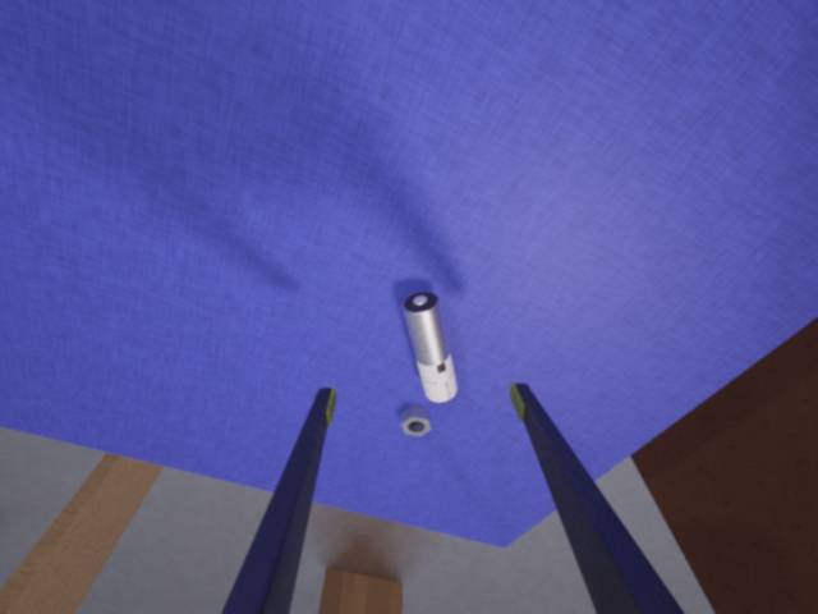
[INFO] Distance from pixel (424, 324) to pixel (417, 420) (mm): 92
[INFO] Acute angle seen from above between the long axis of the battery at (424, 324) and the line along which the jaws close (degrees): 78
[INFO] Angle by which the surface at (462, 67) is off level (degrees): 0
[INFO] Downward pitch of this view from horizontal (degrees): 56
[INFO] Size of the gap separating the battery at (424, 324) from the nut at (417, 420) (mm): 27
